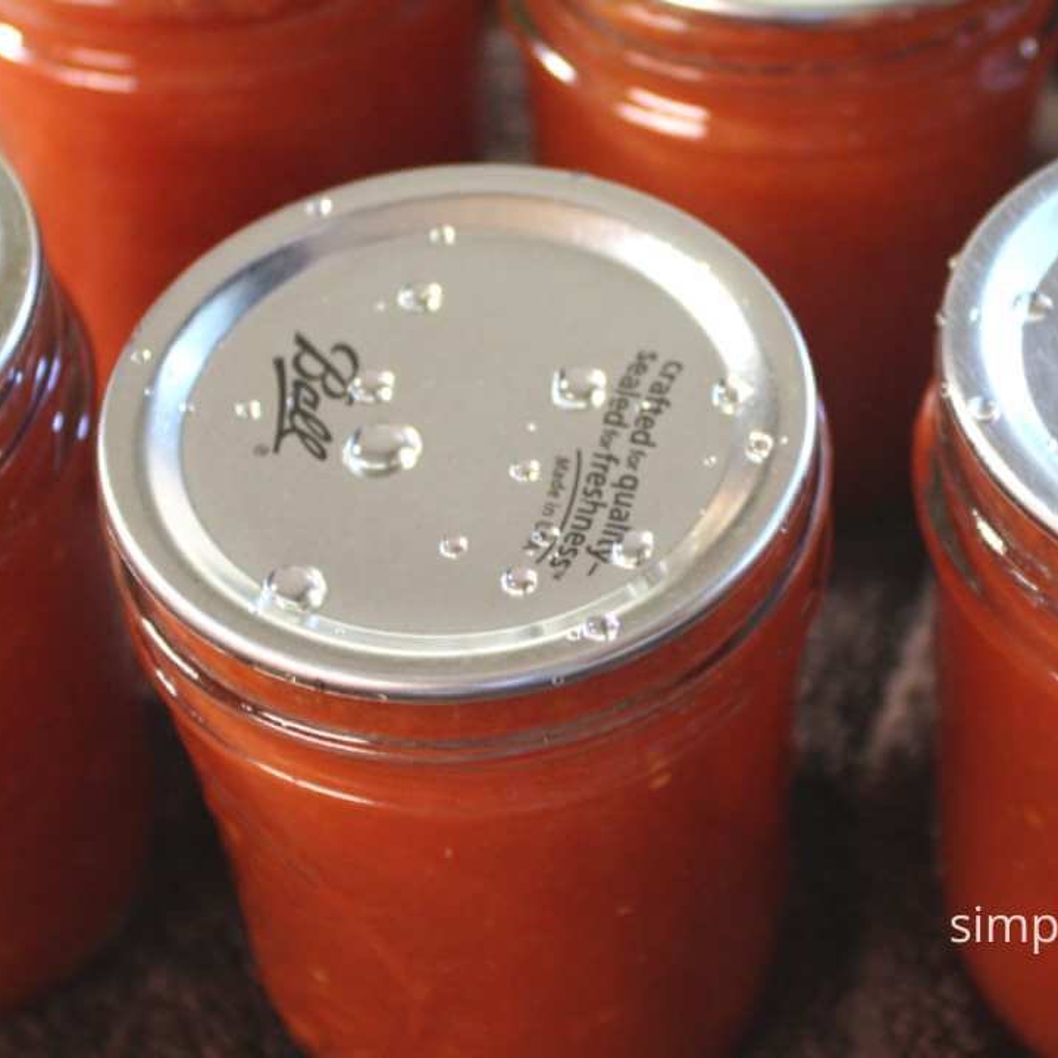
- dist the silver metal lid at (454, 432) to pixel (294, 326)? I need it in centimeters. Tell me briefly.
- Around 2.9 centimeters, point to point.
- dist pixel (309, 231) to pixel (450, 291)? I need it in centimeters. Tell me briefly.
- Around 2.1 centimeters, point to point.
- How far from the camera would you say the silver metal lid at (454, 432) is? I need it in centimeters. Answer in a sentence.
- It's 35.6 centimeters away.
